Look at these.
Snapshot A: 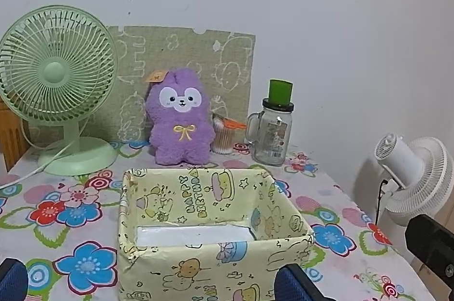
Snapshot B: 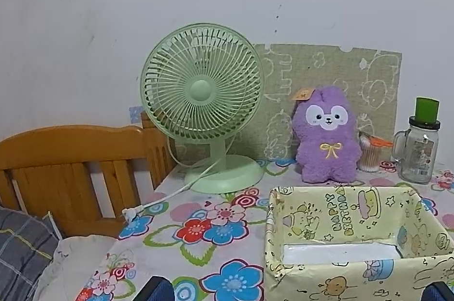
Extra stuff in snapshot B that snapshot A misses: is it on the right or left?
left
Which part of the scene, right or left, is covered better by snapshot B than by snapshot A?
left
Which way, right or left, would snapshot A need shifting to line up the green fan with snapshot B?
right
